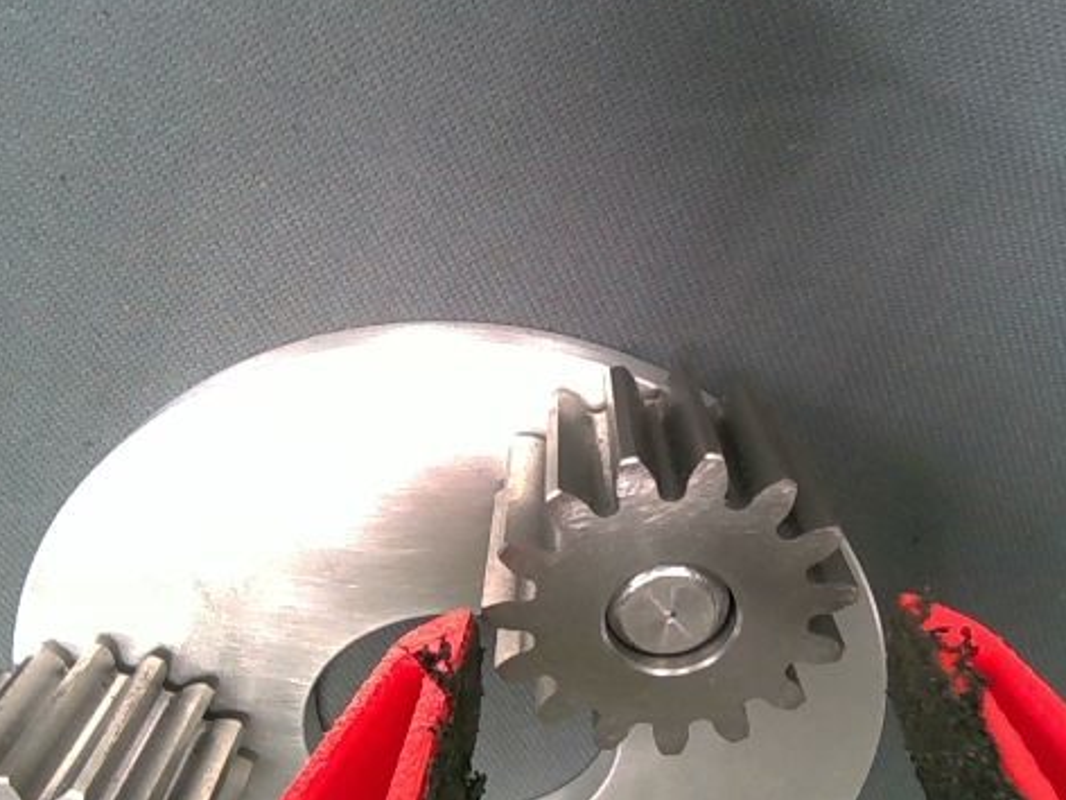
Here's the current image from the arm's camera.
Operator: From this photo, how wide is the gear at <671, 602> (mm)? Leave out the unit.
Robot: 40
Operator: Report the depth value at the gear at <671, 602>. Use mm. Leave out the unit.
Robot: 95
